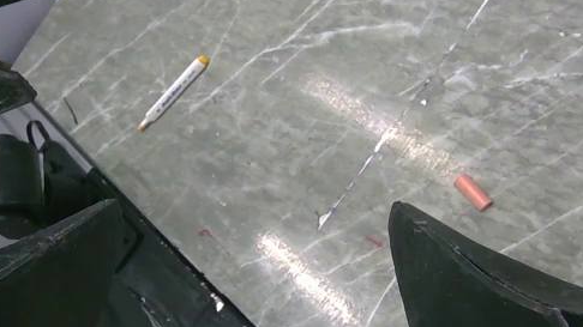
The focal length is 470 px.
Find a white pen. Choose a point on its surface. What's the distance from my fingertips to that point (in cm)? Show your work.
Where the fingertips would meet: pixel (252, 214), depth ≈ 14.9 cm
White pen: pixel (194, 68), depth ≈ 52.3 cm
Forward = object depth - fingertip depth = 52.3 - 14.9 = 37.4 cm
Right of the fingertips ≈ -7.7 cm
Down from the fingertips ≈ -11.5 cm
Total distance = √(forward² + right² + down²) = √(37.4² + (-7.7)² + (-11.5)²) = 39.9 cm
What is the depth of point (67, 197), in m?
0.500
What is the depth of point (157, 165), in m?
0.523
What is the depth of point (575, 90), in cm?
37.2
